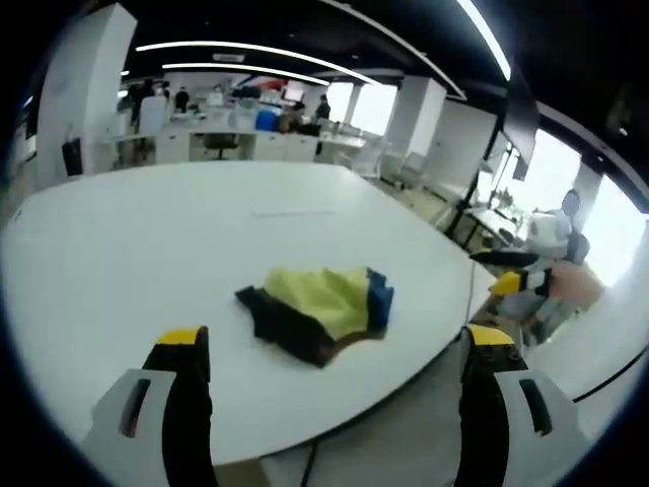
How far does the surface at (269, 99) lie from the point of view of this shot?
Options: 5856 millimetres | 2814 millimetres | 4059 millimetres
5856 millimetres
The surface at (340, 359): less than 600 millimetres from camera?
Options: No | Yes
Yes
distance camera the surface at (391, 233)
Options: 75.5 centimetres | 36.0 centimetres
75.5 centimetres
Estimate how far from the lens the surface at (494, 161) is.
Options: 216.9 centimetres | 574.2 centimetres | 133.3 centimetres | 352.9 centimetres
352.9 centimetres
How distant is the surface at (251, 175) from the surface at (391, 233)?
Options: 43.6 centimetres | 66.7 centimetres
66.7 centimetres
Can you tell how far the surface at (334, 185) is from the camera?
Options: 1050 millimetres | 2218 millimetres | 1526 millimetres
1050 millimetres
